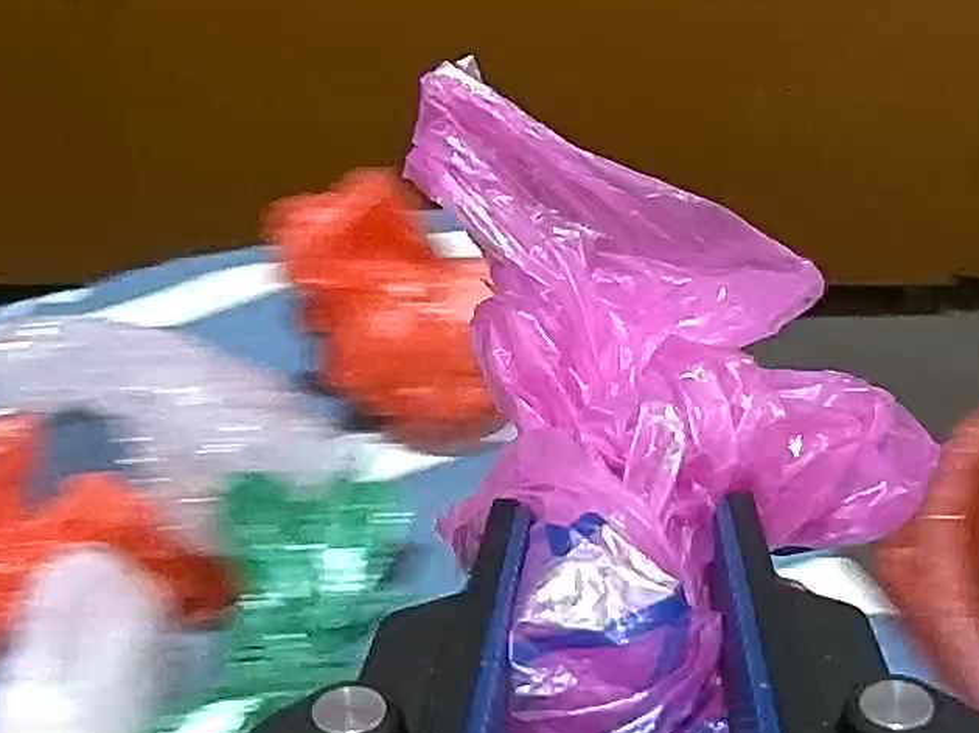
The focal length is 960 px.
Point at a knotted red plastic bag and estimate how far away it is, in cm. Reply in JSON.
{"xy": [383, 303], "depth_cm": 34.2}
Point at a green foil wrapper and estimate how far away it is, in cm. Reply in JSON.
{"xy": [314, 555], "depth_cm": 27.3}
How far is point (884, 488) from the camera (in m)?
0.141
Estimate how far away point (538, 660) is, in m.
0.107
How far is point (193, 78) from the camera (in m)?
1.049
